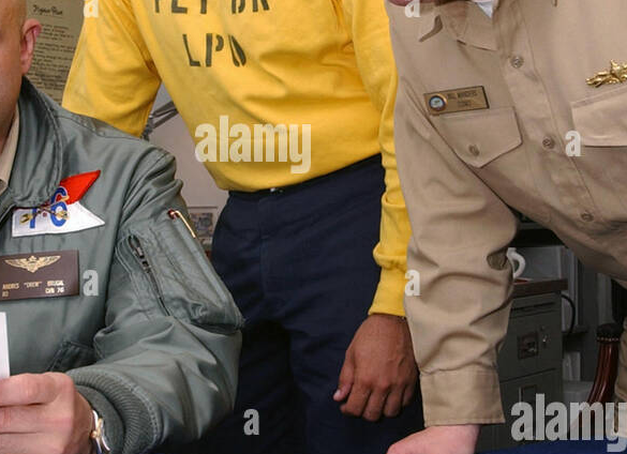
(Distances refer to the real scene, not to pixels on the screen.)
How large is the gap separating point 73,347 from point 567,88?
2.50 ft

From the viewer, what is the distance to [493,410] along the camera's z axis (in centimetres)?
170

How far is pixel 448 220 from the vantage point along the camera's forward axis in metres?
1.79

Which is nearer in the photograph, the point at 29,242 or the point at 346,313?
the point at 29,242

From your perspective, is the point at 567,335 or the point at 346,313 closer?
the point at 346,313

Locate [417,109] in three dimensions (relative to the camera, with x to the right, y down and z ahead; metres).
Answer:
(0.16, -0.18, 1.78)

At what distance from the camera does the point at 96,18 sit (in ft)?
7.40

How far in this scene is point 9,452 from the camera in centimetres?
116

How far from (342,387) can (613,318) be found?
3833 millimetres

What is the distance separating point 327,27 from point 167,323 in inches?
30.3

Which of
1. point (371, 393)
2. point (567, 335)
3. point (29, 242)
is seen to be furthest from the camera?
point (567, 335)

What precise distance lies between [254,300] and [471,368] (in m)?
0.54

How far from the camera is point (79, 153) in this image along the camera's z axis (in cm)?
165

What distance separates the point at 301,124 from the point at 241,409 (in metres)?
0.54

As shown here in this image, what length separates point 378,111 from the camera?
2096 millimetres

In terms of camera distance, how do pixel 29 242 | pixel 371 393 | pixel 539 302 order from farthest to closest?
pixel 539 302
pixel 371 393
pixel 29 242

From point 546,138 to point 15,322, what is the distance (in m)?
0.78

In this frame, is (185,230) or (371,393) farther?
(371,393)

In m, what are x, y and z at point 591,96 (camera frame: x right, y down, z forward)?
(0.38, -0.18, 1.62)

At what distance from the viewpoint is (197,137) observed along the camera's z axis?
2206mm

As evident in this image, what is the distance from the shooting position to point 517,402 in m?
3.88

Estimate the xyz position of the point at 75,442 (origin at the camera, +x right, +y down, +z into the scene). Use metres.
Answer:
(-0.24, 0.22, 1.18)

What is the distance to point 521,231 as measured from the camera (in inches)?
182
